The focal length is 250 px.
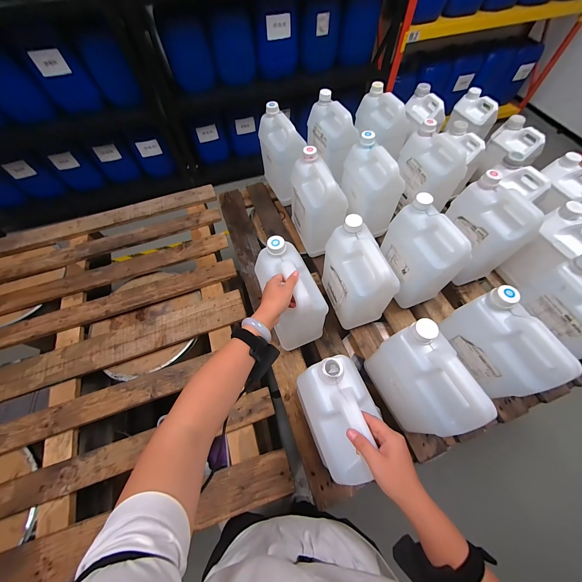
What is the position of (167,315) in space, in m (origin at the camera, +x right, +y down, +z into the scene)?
(-0.407, 0.081, 0.824)

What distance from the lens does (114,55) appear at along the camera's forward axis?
4.499 ft

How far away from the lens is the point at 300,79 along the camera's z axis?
173.7 cm

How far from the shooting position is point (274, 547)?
358 millimetres

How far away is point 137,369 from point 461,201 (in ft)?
3.546

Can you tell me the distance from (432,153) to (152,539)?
994 millimetres

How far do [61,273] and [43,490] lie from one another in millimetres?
708

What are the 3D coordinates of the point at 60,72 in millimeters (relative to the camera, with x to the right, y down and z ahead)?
(-1305, -1237, 1416)

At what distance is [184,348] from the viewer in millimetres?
801

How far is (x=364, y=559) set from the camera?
369mm

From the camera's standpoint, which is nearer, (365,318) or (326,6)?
(365,318)

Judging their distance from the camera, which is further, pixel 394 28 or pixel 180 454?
pixel 394 28

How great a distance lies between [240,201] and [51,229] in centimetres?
80.5

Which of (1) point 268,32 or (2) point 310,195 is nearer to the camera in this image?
(2) point 310,195

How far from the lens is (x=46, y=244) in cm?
104.1

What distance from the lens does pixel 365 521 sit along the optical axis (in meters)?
0.719

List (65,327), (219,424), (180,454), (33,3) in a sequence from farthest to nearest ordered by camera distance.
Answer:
(33,3), (65,327), (219,424), (180,454)

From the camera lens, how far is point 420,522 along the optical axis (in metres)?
0.310

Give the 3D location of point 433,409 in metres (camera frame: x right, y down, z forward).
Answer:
(0.254, 0.211, 0.446)

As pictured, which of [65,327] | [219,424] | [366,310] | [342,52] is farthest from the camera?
[342,52]

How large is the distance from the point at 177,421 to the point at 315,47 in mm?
2176

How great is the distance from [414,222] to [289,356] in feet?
1.616

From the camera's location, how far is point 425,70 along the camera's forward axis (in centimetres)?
194.2
